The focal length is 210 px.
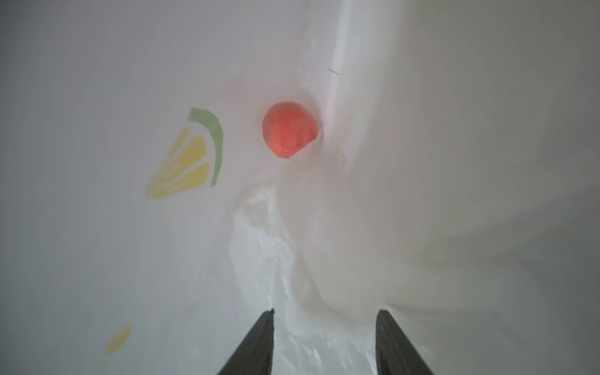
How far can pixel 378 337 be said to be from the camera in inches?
3.11

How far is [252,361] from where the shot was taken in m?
0.07

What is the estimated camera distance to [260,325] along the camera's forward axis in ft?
0.23

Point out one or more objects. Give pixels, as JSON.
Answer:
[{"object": "orange-pink ball", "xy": [289, 133]}]

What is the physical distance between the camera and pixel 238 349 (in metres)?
0.07
